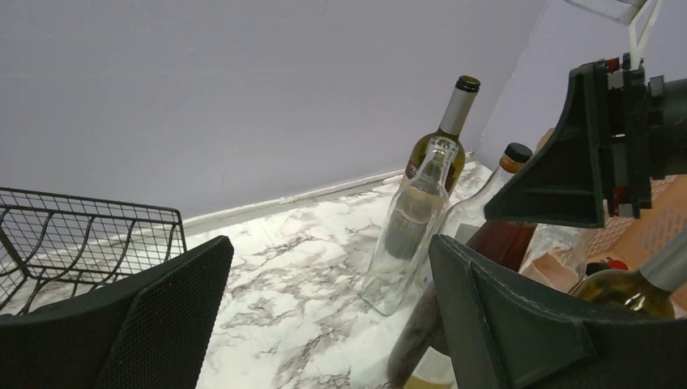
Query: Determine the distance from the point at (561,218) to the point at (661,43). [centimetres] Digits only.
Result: 59.9
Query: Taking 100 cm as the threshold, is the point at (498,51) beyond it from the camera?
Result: No
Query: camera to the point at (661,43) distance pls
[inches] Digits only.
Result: 23.4
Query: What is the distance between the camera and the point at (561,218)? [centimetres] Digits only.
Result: 23.7
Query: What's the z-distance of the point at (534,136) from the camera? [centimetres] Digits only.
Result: 80.9
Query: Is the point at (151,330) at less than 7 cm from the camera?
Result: No
